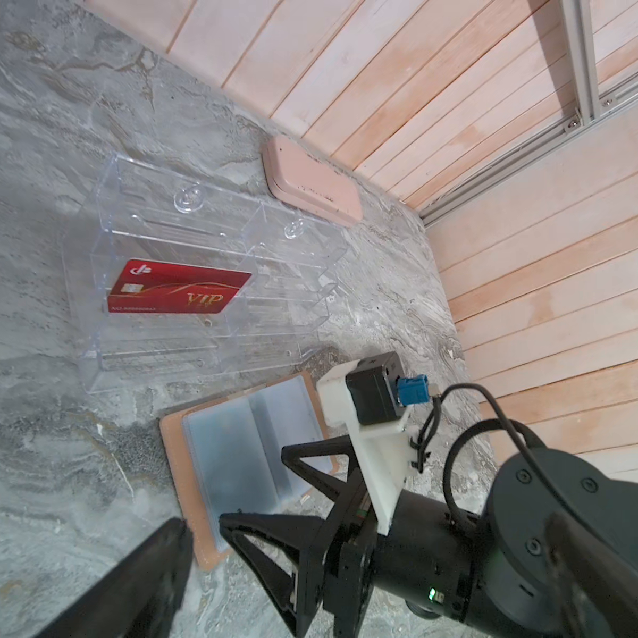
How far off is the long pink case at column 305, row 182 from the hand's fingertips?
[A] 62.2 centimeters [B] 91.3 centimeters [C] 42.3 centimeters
[C] 42.3 centimeters
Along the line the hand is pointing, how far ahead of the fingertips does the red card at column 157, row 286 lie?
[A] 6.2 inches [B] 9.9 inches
[A] 6.2 inches
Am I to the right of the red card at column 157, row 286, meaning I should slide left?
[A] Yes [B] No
[A] Yes
